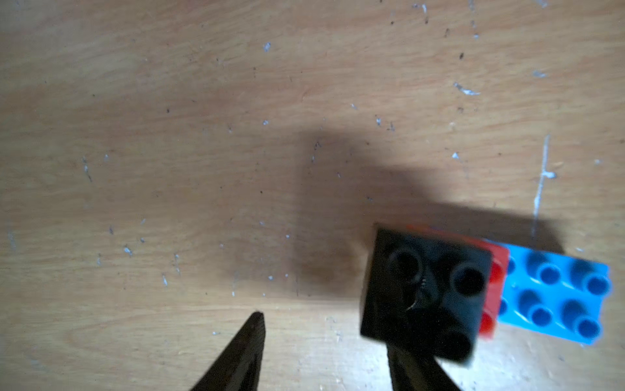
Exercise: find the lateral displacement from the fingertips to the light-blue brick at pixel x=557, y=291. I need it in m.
0.098 metres to the right
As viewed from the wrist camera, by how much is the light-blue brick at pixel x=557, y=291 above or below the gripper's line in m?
0.015 metres up
